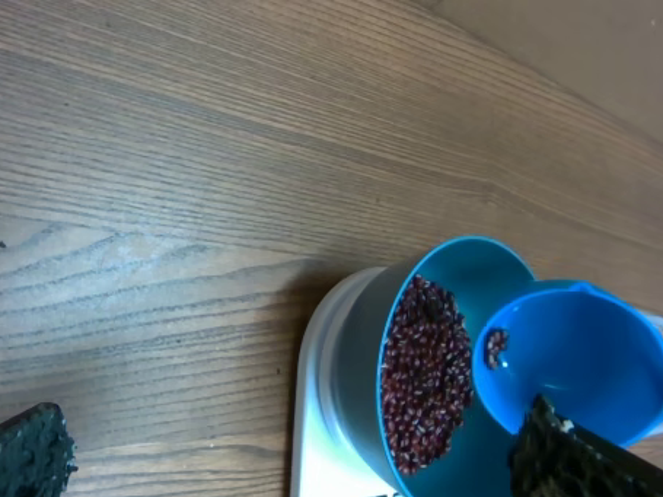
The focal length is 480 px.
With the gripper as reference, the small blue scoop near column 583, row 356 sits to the right.
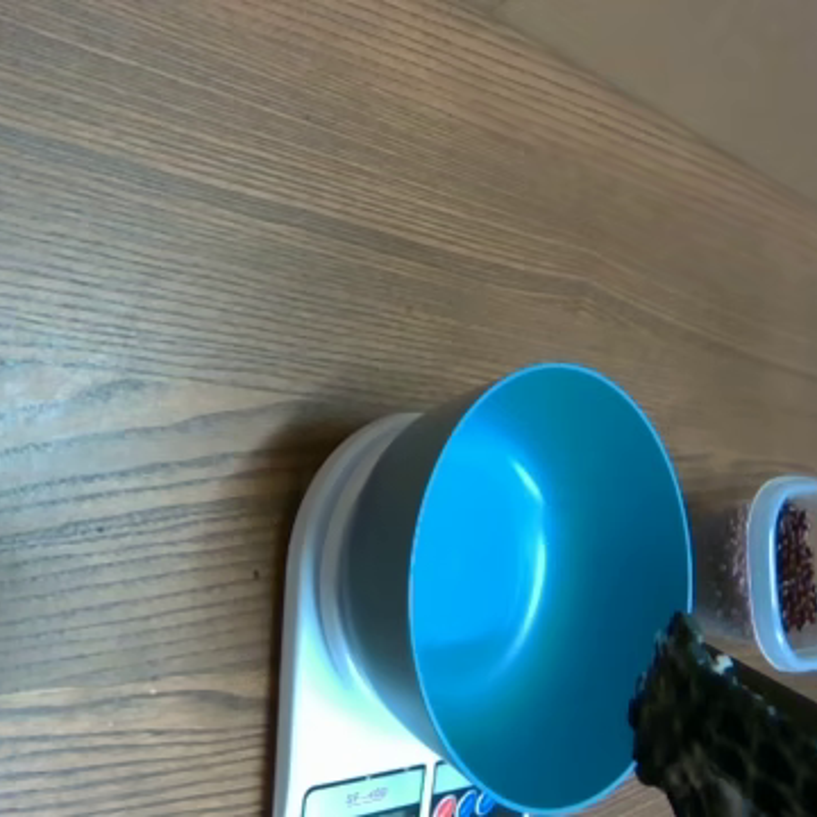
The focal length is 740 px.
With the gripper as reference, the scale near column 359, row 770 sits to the right.
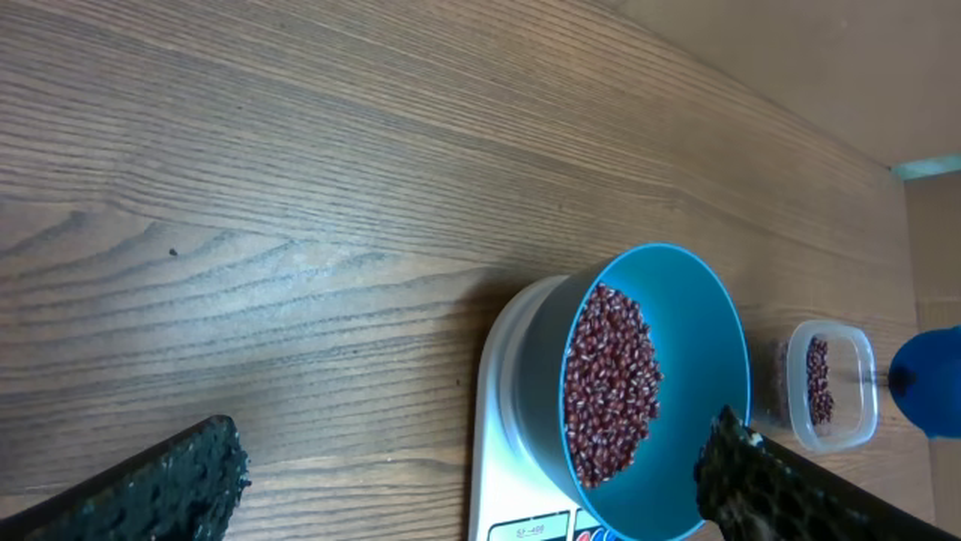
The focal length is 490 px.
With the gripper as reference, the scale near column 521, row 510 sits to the right.
